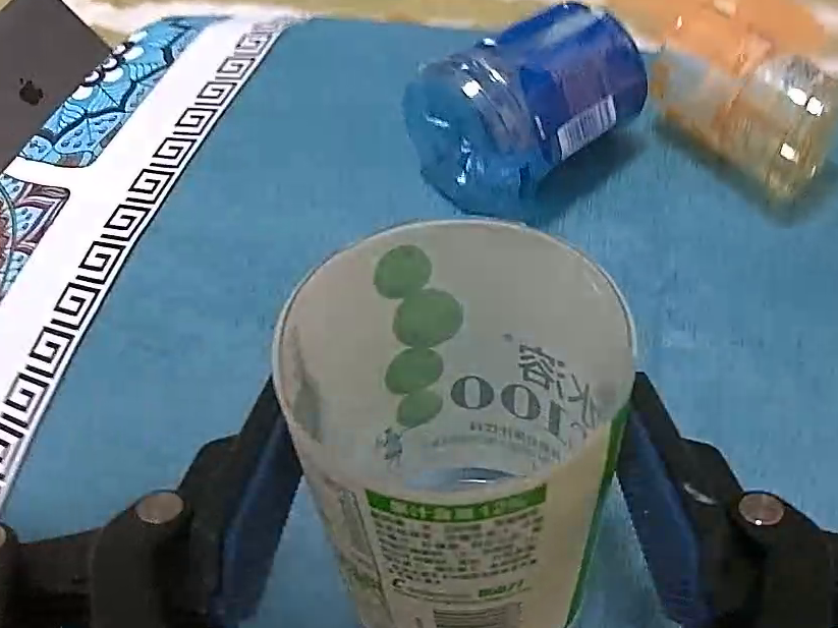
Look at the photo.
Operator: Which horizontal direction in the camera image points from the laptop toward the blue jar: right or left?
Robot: Right
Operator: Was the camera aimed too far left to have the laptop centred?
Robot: No
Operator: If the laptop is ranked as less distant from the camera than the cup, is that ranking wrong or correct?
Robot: Wrong
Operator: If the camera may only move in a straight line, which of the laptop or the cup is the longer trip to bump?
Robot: The laptop
